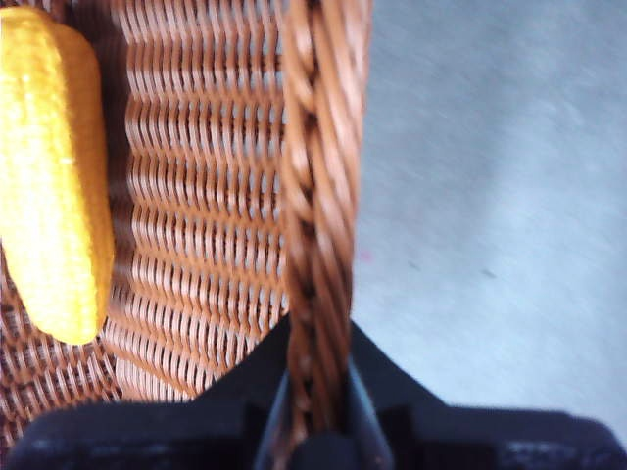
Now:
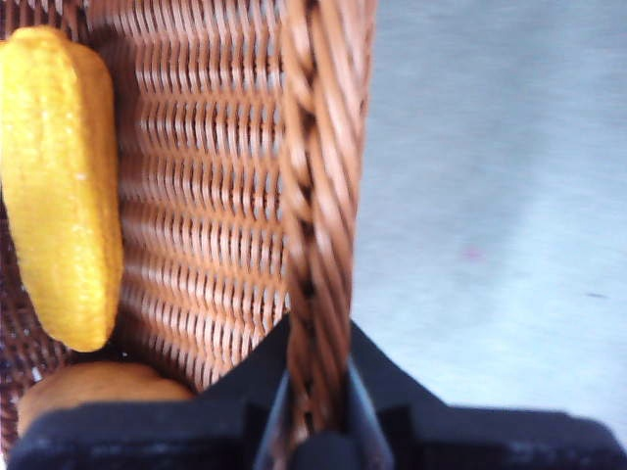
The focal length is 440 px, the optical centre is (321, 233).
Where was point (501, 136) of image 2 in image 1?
[363, 139]
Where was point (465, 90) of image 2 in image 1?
hidden
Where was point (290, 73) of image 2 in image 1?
moved
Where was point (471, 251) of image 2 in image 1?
[360, 251]
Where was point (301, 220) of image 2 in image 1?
moved
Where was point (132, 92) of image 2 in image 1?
moved
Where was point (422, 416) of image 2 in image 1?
on the gripper
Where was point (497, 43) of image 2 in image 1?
hidden
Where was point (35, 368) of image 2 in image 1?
out of view
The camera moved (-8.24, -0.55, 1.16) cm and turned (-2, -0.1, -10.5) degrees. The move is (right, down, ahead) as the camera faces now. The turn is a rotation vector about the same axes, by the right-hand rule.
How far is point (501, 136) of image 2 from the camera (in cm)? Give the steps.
Match in image 1: (363, 139)
Lens distortion: small
With the camera's turn undone = (363, 139) rotated by (2, 0.1, 10.5) degrees = (382, 132)
Disparity in x = 382 - 501 = -119 px
Pixels from centre = 382 - 321 = 61 px
Depth = (focal length * move right - pixels from centre * move ahead) / disparity = (440 * (-8.24) - 61 * 1.16) / (-119) = (-3625.6 - 70.76) / (-119) = -3696.36 / (-119) = 31.1 cm
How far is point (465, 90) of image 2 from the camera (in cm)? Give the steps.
Match in image 1: hidden, so can't triangulate
Estimated depth: about 31.4 cm
